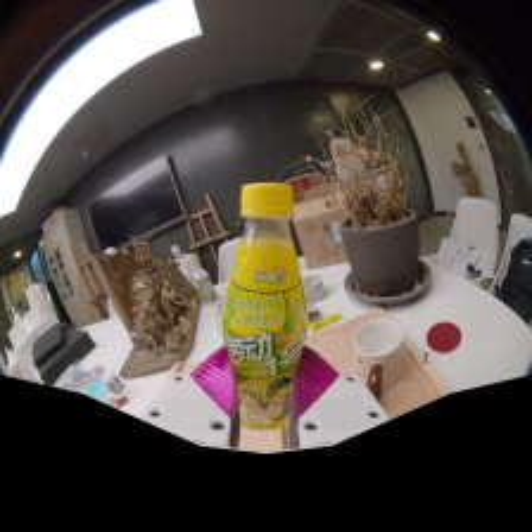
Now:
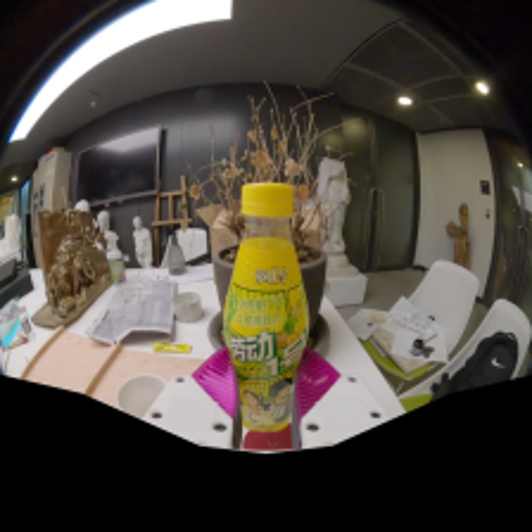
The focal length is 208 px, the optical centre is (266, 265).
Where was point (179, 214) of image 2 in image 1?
[214, 231]
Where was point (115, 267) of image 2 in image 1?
[205, 286]
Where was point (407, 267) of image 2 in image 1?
[430, 216]
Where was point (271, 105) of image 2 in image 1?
[263, 105]
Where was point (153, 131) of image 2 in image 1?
[159, 161]
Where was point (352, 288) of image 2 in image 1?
hidden
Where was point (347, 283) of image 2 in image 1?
hidden
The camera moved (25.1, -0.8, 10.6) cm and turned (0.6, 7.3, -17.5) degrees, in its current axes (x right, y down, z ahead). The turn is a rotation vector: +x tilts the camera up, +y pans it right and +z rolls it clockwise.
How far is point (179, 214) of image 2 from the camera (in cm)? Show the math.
Same point in image 1: (214, 231)
Lens distortion: too large to triangulate
Depth by eye ≈ 229.7 cm
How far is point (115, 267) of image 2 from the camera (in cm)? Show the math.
Same point in image 1: (205, 286)
Lens distortion: too large to triangulate
Depth by eye ≈ 68.6 cm
